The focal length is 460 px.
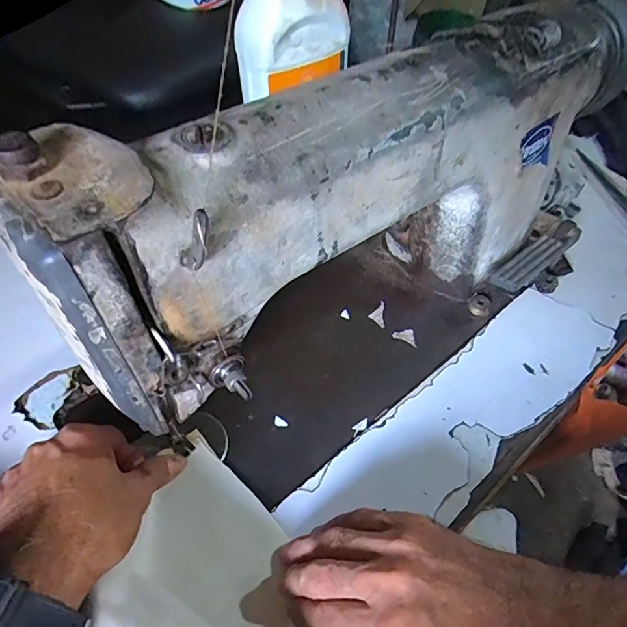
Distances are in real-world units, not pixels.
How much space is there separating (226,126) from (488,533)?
1.673ft

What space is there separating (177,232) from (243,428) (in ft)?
0.734

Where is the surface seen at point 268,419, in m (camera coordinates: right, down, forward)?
(-0.037, 0.091, 0.381)

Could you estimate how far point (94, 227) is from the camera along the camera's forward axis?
0.555 ft

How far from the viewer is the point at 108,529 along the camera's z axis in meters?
0.247

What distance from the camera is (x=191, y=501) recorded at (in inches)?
13.08

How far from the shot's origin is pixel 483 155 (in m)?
0.322

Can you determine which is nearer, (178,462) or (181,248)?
(181,248)

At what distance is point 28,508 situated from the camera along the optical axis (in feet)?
0.798

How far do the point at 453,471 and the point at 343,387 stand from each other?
0.117 metres

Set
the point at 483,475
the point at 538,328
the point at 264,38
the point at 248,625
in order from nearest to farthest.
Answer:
the point at 248,625 < the point at 483,475 < the point at 538,328 < the point at 264,38

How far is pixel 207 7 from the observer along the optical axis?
656 millimetres

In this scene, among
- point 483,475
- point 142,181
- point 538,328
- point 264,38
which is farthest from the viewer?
point 264,38

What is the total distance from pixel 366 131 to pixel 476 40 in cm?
11.9

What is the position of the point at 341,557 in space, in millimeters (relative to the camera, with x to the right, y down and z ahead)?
(17, 148, 262)

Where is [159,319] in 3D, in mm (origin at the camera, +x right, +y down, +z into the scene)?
(-69, 4, 211)

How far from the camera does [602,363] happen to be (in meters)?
0.424

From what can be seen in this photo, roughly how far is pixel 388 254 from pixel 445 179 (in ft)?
0.663

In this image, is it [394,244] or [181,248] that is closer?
[181,248]

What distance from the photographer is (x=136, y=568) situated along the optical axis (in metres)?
0.294

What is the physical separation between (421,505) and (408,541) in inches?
3.37

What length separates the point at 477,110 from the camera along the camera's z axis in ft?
0.946
